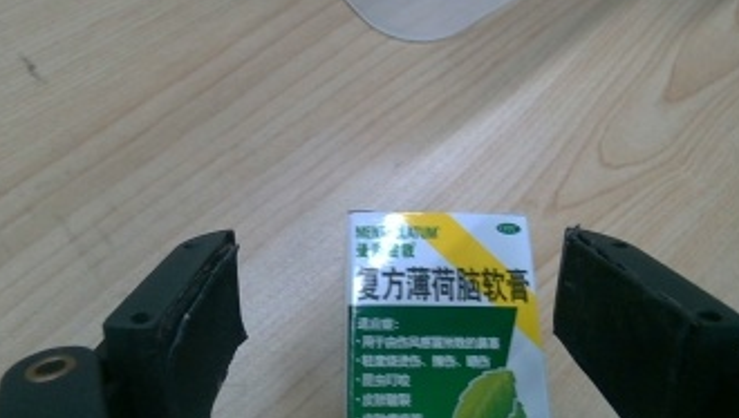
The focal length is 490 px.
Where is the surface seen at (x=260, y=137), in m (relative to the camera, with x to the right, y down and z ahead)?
(-0.040, -0.026, 0.179)

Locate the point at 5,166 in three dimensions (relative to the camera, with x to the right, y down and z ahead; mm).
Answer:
(-130, -15, 167)

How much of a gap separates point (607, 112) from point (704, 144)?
0.037 m

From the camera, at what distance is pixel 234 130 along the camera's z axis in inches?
7.07

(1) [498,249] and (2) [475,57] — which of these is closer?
(1) [498,249]

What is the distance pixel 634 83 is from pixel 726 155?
0.141 feet

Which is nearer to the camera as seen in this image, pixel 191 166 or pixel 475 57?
pixel 191 166

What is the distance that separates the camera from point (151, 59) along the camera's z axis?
0.619 feet

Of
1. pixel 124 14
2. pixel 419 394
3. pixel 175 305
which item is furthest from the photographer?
pixel 124 14

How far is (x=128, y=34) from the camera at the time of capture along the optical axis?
19.2cm

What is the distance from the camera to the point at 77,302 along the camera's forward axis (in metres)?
0.151

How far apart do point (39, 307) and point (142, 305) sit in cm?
11.0

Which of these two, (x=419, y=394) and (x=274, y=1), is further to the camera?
(x=274, y=1)

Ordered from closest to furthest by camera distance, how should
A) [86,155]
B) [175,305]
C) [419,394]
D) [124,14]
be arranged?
[175,305] → [419,394] → [86,155] → [124,14]

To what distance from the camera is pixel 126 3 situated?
19.8cm

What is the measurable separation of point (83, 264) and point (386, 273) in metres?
0.107

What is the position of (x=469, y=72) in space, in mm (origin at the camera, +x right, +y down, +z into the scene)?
(39, -54, 197)

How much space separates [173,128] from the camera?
7.00 inches

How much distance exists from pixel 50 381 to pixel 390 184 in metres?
0.130

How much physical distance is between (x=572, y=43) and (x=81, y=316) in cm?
21.1

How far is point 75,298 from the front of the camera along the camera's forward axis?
0.152 m

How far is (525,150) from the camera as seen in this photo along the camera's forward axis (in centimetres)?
18.5

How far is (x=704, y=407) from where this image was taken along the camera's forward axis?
0.230ft
